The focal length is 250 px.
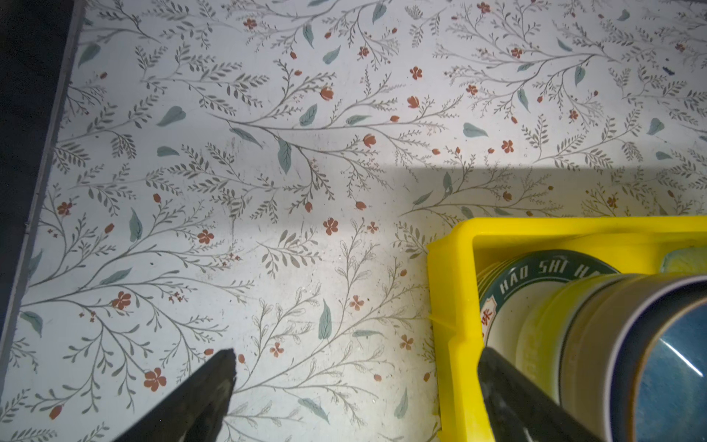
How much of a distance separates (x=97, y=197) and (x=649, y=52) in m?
0.72

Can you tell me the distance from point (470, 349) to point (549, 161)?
0.27 meters

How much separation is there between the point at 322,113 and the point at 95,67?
0.840 feet

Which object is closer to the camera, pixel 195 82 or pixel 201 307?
pixel 201 307

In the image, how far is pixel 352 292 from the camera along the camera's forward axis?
0.841ft

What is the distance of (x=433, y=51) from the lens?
323 millimetres

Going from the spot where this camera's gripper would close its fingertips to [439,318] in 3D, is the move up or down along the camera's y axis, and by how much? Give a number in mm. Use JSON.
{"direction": "down", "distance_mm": 32}

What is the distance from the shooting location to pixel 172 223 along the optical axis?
25.3cm

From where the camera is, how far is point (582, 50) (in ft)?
1.13

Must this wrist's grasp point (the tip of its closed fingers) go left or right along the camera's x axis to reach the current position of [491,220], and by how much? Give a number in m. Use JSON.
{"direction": "right", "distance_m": 0.101}

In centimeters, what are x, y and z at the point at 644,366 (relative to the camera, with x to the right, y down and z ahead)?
(14.7, 6.9, 12.6)

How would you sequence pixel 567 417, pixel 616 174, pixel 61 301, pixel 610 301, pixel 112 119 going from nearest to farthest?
pixel 567 417, pixel 610 301, pixel 61 301, pixel 112 119, pixel 616 174

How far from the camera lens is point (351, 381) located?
241 millimetres

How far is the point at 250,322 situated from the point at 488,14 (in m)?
0.47

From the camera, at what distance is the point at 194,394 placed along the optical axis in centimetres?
7.3

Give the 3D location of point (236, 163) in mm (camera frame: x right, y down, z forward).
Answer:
(-128, -58, 271)

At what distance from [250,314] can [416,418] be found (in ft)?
0.61

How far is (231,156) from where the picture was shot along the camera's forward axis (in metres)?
0.27

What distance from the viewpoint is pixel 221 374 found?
0.286 feet

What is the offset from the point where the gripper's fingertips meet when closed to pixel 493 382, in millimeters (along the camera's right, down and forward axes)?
(48, 0, -10)

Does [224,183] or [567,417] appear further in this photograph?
[224,183]

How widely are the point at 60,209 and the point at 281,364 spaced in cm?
26.2

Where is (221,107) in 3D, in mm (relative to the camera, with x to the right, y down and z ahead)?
(-150, -120, 282)

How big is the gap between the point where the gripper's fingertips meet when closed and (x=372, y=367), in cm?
17.4

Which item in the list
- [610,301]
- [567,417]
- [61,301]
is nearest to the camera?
[567,417]

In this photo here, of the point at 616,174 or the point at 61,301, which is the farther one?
the point at 616,174

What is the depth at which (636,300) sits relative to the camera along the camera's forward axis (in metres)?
0.14
